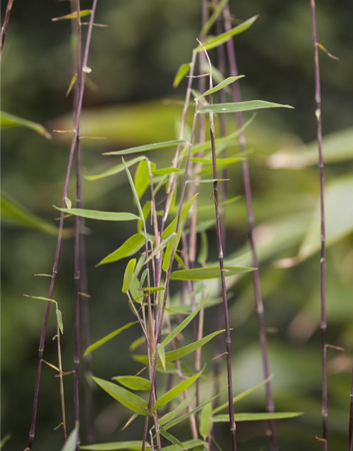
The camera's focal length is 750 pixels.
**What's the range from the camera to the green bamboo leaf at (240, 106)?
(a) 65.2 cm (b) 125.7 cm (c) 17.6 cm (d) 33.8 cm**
a

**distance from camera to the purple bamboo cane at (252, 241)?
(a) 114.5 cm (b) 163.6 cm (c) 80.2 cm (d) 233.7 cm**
c

